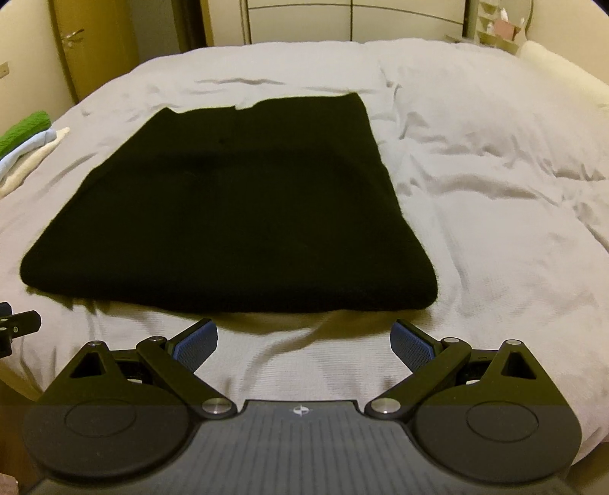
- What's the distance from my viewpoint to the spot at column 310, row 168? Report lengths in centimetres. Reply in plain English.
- About 29 centimeters.
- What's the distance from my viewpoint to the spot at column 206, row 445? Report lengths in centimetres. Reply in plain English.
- About 4 centimeters.
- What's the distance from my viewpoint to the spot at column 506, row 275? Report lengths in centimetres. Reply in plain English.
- About 21 centimeters.
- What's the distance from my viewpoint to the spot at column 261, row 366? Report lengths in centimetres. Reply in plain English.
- About 18 centimeters.
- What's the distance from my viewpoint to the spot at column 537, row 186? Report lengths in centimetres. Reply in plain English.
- About 29 centimeters.
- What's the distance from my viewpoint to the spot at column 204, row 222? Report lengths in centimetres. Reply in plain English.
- About 24 centimeters.
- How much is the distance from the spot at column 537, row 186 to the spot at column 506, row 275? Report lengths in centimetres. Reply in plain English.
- That's roughly 21 centimeters.
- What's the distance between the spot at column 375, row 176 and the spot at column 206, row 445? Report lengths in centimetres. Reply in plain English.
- Somewhere around 28 centimeters.
